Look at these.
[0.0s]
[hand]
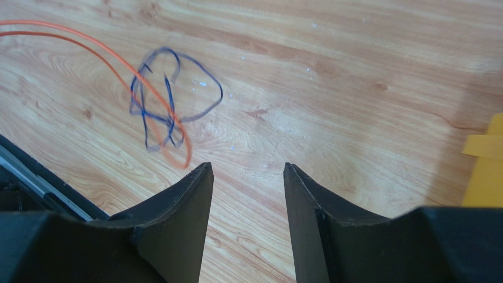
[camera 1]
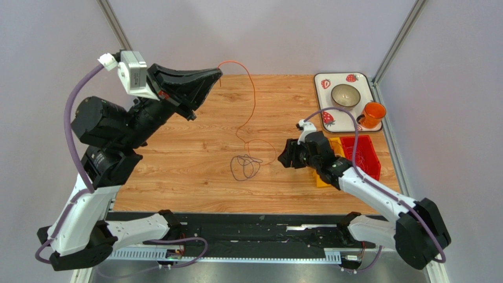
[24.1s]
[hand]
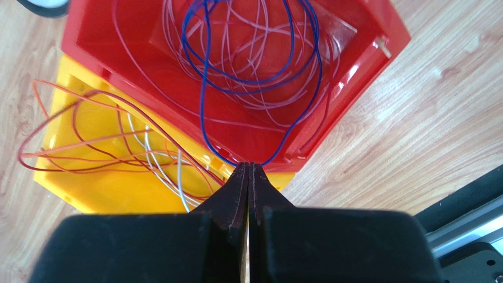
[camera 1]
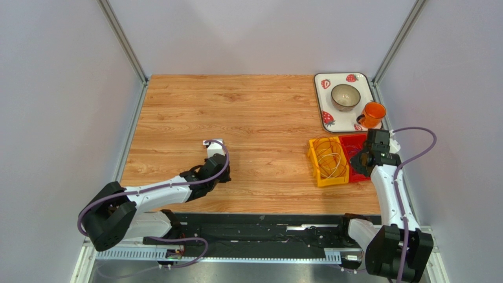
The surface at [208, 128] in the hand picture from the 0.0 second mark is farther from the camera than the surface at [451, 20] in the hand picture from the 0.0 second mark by 8.9 cm.
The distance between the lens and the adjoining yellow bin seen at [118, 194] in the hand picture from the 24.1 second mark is 22.8 cm.
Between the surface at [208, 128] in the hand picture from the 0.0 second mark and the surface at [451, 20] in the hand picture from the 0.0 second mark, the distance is 23.0 cm.
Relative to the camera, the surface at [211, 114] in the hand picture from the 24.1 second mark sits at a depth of 18.1 cm.
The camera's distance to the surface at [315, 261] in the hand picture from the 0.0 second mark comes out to 7.9 cm.
